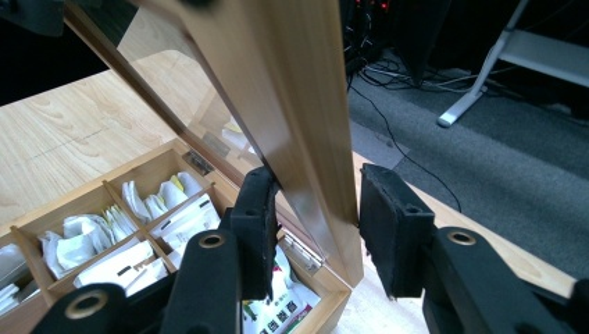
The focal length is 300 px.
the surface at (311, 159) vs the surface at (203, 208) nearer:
the surface at (311, 159)
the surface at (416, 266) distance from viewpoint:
7.5 centimetres
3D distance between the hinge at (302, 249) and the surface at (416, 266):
16.5 centimetres
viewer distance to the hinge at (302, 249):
23.3 centimetres
